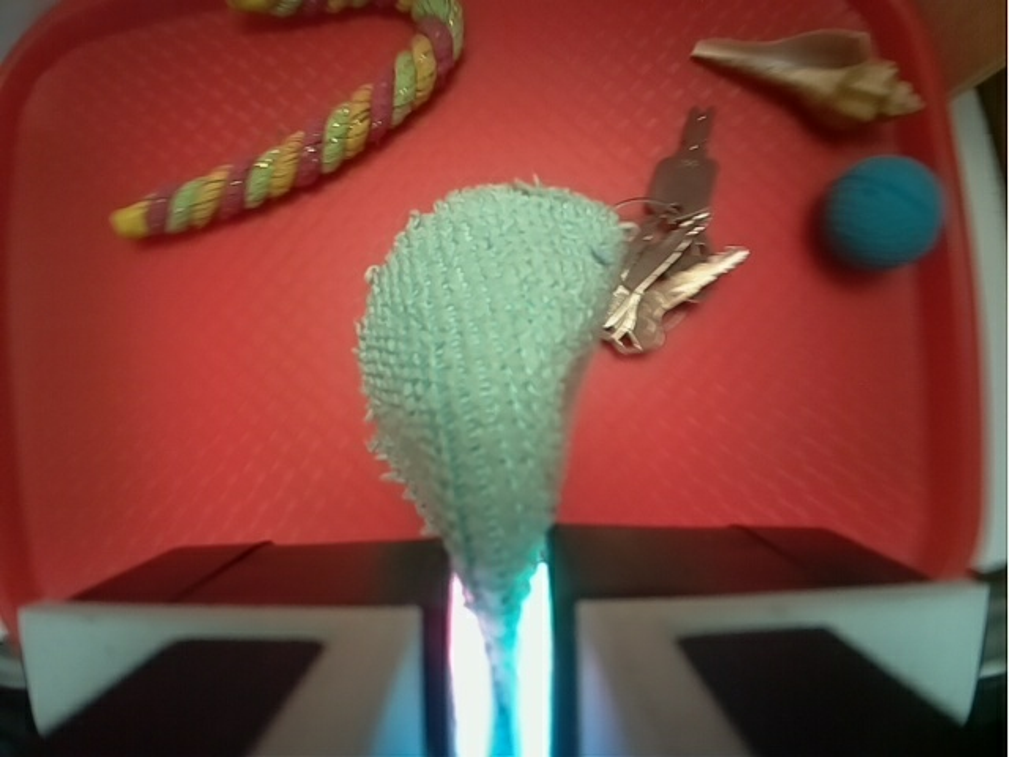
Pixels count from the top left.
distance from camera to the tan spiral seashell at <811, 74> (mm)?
That's 190 mm.
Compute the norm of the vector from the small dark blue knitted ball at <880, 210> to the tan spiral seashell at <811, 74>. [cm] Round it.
approx 6 cm
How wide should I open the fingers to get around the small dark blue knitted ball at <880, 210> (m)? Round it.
Close to 0.04 m.
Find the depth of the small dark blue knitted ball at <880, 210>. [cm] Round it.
Close to 17 cm.
